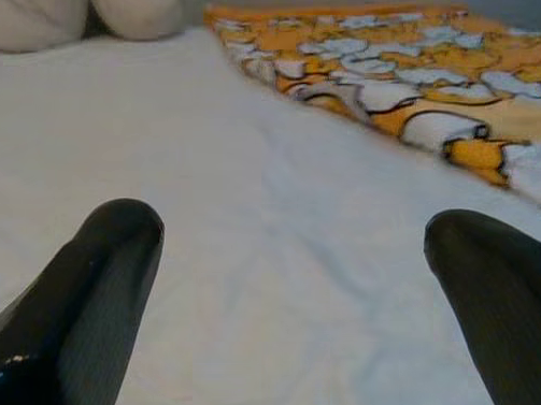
How far does the camera sit from pixel column 259, row 387?
Answer:
Approx. 27.5 cm.
How far does the camera sit from pixel column 495, row 127?
Answer:
Approx. 51.1 cm.
How far does the camera sit from pixel column 298, row 100?
Answer:
Approx. 67.2 cm.
How far does the camera sit from pixel column 426, row 111?
Answer:
Approx. 53.3 cm.
How far does the camera sit from pixel column 299, row 366?
Answer:
Approx. 28.7 cm.
